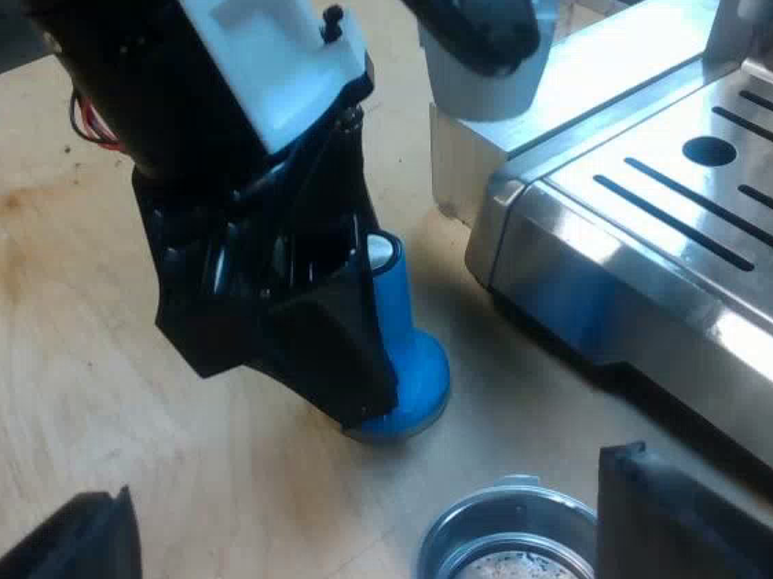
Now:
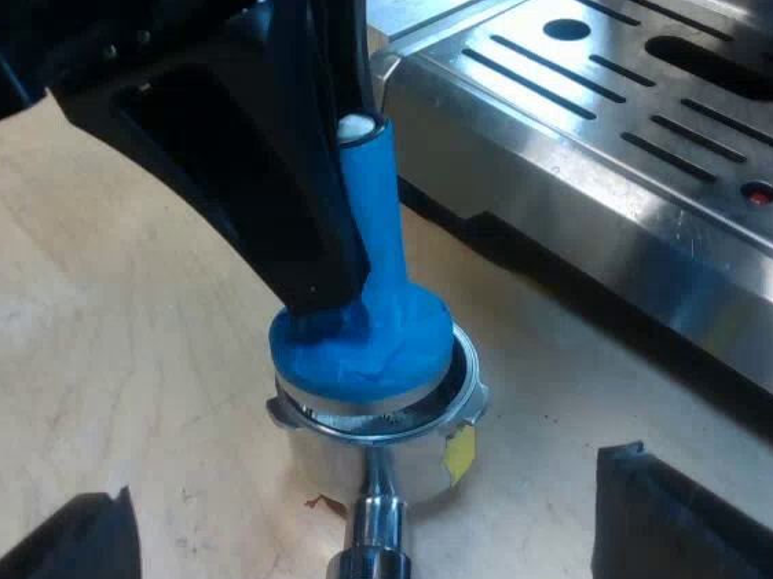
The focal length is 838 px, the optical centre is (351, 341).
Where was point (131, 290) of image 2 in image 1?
[232, 429]
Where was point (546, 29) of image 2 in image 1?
[686, 150]
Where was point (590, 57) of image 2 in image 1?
[740, 187]
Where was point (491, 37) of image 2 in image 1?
[625, 160]
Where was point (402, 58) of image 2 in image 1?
[526, 184]
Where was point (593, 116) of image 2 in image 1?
[750, 264]
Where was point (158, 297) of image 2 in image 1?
[261, 438]
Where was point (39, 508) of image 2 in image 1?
out of view
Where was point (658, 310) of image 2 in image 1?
out of view
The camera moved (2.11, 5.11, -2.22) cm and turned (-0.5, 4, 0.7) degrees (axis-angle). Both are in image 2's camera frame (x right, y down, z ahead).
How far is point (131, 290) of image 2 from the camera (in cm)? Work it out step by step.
Match in image 1: (232, 429)
Lens distortion: small
Without the rotation = (232, 429) rotated by (0.5, -4, -0.7) degrees = (173, 424)
Parallax in y = 424 - 290 = 134 px
Pixels from centre = 424 - 341 = 83 px
Depth = (focal length * move down - pixels from centre * move ahead) / parallax = (838 * 5.11 - 83 * (-2.22)) / 134 = (4282.18 - (-184.26)) / 134 = 4466.44 / 134 = 33.3 cm
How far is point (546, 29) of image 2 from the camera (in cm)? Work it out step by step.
Match in image 1: (686, 150)
Lens distortion: small
Without the rotation = (686, 150) rotated by (0.5, -4, -0.7) degrees = (618, 143)
Parallax in y = 143 - 29 = 114 px
Pixels from centre = 143 - 341 = -198 px
Depth = (focal length * move down - pixels from centre * move ahead) / parallax = (838 * 5.11 - (-198) * (-2.22)) / 114 = (4282.18 - 439.56) / 114 = 3842.62 / 114 = 33.7 cm
